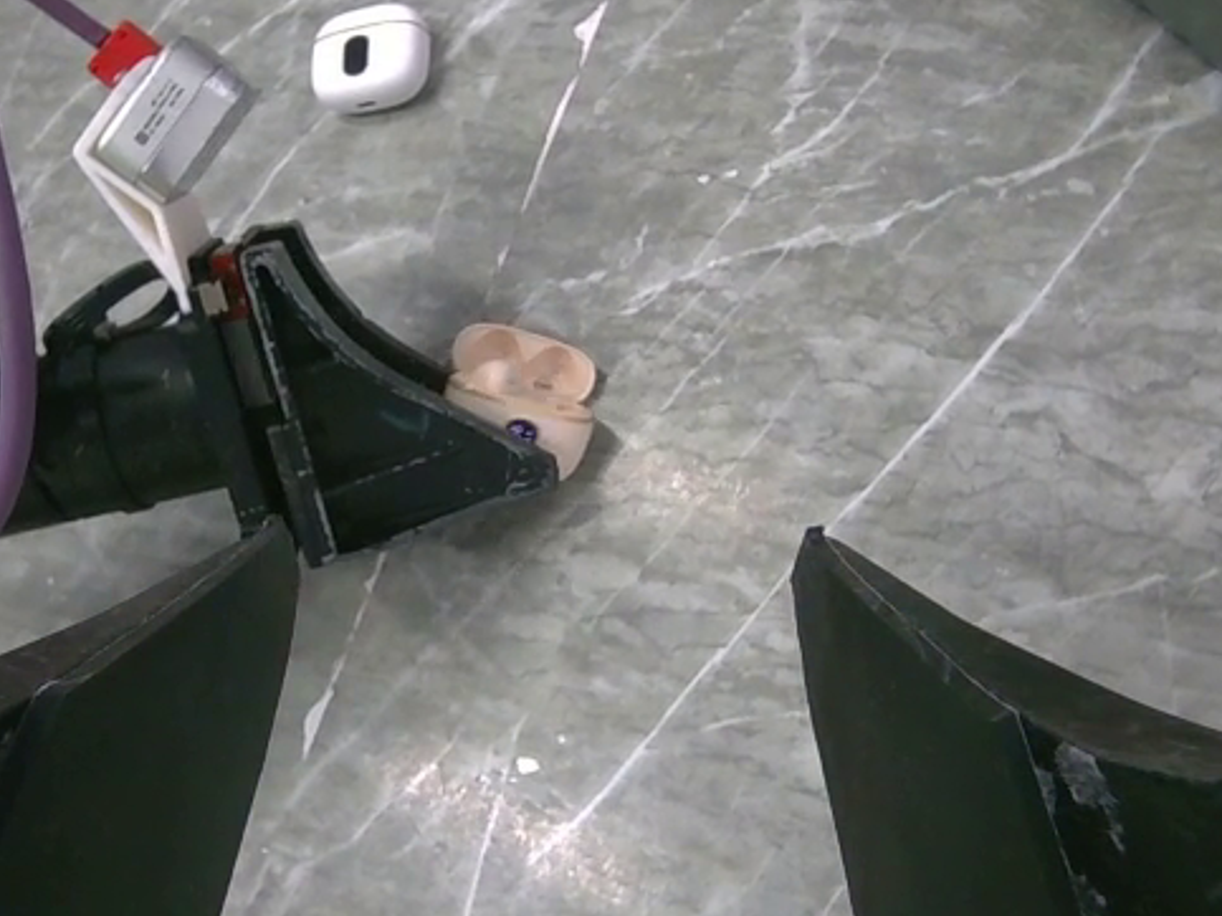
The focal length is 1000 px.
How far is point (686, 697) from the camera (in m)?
0.34
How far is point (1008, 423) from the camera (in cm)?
32.8
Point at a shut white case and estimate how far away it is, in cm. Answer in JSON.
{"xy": [373, 56], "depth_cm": 41.8}
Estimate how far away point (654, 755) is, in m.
0.34
